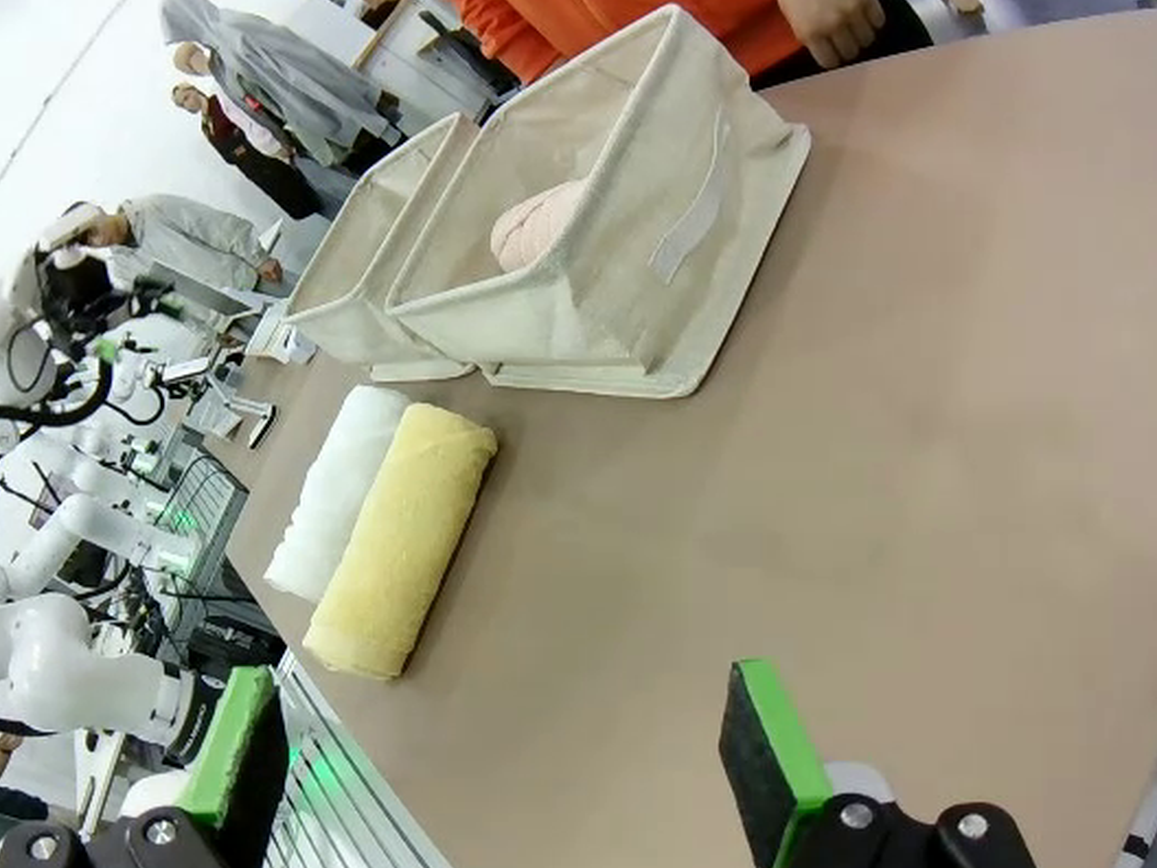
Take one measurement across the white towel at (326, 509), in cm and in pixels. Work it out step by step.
Physical size ≈ 20.3 cm
Opposite edges: (289, 593), (380, 389)
Size in the image = √((380 - 289)² + (593 - 389)²) = 223 px
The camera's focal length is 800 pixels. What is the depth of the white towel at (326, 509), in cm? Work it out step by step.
Depth = focal length × physical size / size in the image = 800 × 20.3 / 223 = 72.8 cm
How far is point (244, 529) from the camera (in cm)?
113.4
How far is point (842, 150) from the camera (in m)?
0.454
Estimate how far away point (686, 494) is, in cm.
43.8
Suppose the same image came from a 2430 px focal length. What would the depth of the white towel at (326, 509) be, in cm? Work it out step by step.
Depth = focal length × physical size / size in the image = 2430 × 20.3 / 223 = 221.2 cm
